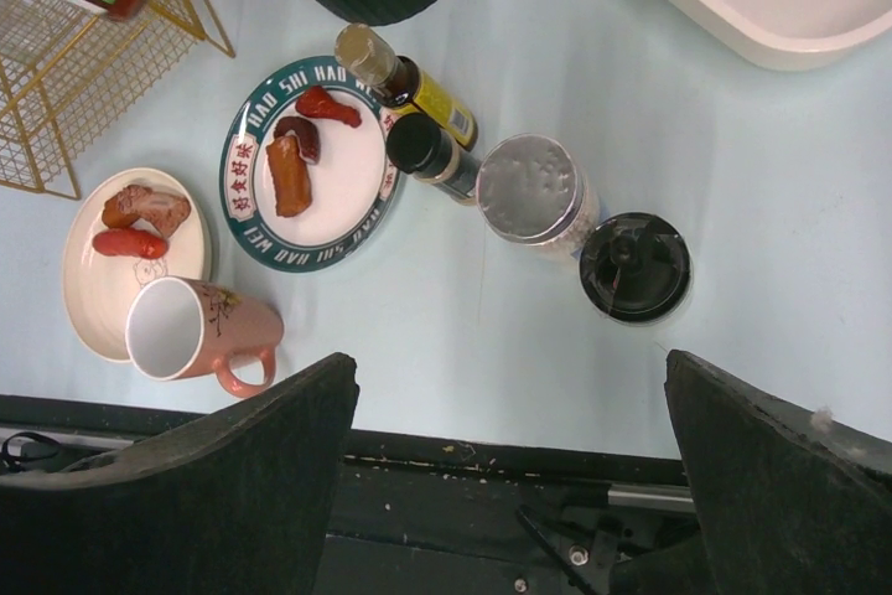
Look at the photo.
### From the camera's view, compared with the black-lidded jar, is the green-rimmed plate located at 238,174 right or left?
left

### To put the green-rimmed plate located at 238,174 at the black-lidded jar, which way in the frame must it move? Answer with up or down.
down

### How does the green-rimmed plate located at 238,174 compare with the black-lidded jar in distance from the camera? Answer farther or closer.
farther

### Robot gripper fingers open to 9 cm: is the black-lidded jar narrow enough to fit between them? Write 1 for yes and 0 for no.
1

